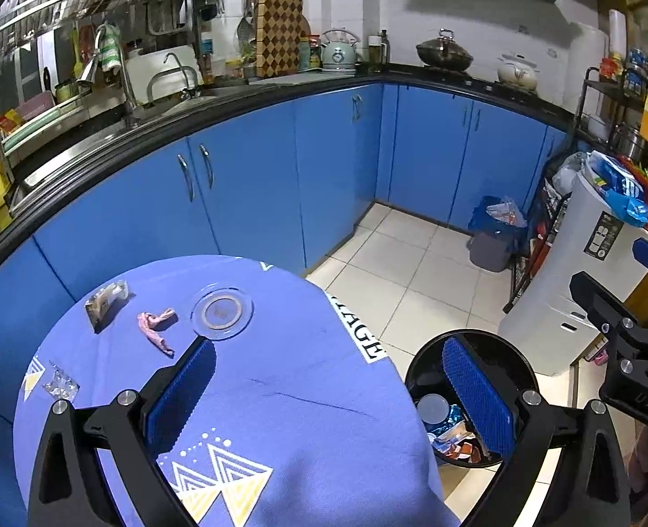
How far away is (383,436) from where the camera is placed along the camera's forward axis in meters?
0.222

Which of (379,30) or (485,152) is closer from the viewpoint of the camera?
(485,152)

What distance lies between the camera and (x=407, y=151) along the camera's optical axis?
1319 millimetres

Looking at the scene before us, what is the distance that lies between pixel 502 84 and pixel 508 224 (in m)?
0.781

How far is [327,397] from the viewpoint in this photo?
257mm

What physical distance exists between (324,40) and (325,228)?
112.5cm

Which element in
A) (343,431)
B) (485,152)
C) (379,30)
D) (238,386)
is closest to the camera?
(343,431)

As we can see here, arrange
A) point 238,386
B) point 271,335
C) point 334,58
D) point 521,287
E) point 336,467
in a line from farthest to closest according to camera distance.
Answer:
point 334,58 > point 521,287 > point 271,335 > point 238,386 > point 336,467

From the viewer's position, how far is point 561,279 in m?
0.587

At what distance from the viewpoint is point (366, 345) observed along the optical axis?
30.1 centimetres

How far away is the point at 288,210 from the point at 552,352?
1.070 meters

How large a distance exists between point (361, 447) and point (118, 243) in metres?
0.532

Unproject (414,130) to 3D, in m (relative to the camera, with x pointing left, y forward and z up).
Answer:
(-0.447, 1.222, 0.663)

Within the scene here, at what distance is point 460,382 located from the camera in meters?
0.090

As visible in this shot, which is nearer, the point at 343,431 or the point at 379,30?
the point at 343,431

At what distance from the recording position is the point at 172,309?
0.320m

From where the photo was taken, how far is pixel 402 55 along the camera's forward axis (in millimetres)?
1384

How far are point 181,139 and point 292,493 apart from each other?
1.995 feet

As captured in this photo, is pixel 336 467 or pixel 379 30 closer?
pixel 336 467

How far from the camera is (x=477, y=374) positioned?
7.7 cm

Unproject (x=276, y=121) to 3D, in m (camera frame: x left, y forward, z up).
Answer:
(0.132, 0.692, 0.392)

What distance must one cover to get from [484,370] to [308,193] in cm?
94.0

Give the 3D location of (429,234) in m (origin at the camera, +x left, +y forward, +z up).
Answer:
(-0.571, 1.421, 0.155)
